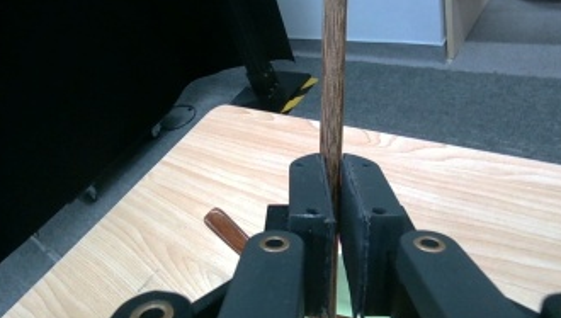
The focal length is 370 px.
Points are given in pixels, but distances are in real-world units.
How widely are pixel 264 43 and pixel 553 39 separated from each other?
1110 millimetres

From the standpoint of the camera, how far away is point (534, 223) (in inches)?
11.81

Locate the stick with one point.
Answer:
(332, 60)

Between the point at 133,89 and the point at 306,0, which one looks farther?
the point at 306,0

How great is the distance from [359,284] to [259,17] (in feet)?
4.983

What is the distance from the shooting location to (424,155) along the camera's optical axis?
1.287ft

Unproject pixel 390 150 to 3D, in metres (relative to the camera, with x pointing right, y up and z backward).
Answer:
(0.125, 0.010, -0.415)

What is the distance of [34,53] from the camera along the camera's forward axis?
120.2 cm

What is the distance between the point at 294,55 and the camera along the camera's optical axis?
6.165 ft

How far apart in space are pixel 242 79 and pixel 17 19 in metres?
0.955

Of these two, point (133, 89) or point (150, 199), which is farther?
point (133, 89)

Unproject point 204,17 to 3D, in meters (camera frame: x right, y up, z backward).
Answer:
(-0.325, 0.612, -1.619)

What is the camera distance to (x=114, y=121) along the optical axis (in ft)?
4.930

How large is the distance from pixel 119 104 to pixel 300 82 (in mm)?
758

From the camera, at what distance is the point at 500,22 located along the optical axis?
4.892 feet

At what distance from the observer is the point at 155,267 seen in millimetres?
412

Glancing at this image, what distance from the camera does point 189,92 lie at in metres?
1.978

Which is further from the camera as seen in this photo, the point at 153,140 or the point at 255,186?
the point at 153,140
